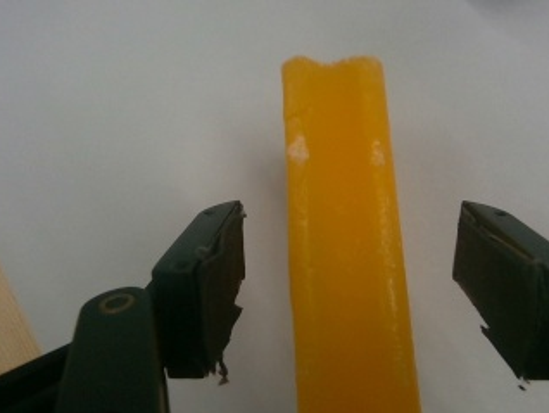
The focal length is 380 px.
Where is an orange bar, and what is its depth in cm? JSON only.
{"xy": [356, 367], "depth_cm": 9.0}
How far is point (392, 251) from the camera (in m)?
0.095
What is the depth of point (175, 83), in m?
0.177
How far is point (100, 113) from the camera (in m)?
0.173
